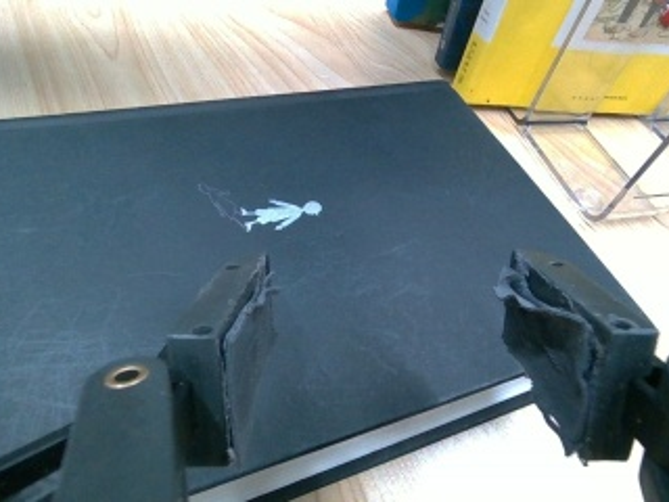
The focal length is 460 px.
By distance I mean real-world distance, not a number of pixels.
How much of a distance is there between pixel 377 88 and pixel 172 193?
107 mm

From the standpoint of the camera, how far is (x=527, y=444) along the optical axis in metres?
0.15

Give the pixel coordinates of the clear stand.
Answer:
(642,126)

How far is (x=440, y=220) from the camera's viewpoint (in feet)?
0.53

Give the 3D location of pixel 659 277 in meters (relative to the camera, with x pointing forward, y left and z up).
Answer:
(0.210, -0.155, -0.012)

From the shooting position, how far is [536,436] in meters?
0.16

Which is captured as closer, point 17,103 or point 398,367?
point 398,367

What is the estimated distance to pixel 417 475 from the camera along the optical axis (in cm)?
14.4

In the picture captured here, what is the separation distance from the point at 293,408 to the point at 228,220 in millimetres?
66

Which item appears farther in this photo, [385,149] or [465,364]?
[385,149]

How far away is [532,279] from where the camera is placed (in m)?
0.09

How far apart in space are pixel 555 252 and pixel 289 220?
94mm

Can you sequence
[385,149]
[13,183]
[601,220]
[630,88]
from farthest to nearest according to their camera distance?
[630,88]
[601,220]
[385,149]
[13,183]

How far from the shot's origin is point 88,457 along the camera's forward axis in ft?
0.17

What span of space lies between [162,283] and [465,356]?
9.1 cm

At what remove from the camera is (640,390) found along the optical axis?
0.207ft

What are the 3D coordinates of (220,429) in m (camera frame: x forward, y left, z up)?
(0.069, 0.017, -0.027)

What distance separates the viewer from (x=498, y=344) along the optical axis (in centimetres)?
13.4
